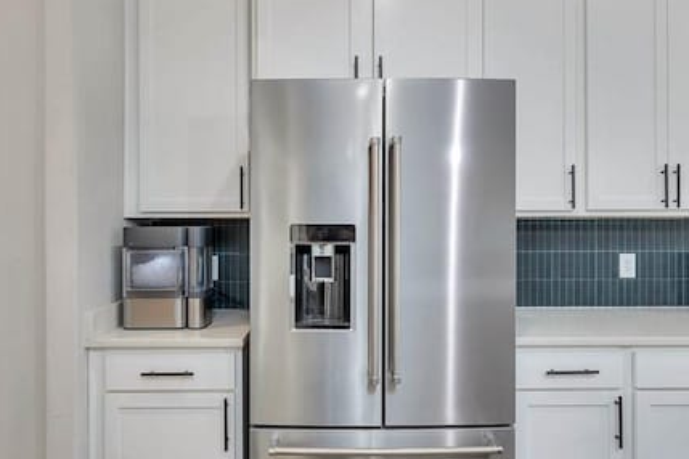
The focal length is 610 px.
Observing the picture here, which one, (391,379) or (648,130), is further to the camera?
(648,130)

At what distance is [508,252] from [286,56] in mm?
1207

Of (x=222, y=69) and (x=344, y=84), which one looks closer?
(x=344, y=84)

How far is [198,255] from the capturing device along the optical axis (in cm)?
250

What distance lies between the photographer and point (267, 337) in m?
2.07

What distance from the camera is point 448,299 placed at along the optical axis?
6.84ft

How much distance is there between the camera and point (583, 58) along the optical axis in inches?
106

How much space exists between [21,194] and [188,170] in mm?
688

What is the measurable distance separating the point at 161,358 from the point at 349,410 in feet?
2.38

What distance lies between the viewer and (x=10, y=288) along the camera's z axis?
2190 mm

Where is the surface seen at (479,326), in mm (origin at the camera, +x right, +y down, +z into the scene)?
(463, 335, 2087)

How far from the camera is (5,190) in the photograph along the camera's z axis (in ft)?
7.23

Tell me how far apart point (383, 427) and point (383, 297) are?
1.47 feet

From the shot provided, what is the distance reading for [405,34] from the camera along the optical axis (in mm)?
2534

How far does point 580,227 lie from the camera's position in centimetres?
299

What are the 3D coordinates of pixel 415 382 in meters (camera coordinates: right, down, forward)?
(0.24, 0.53, 2.08)

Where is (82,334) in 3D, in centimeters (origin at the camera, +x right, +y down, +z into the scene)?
(-95, 38, 216)

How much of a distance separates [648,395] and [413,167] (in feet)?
4.11

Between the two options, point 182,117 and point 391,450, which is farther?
point 182,117

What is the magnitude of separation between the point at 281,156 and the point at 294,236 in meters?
0.28

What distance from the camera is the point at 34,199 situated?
220 centimetres
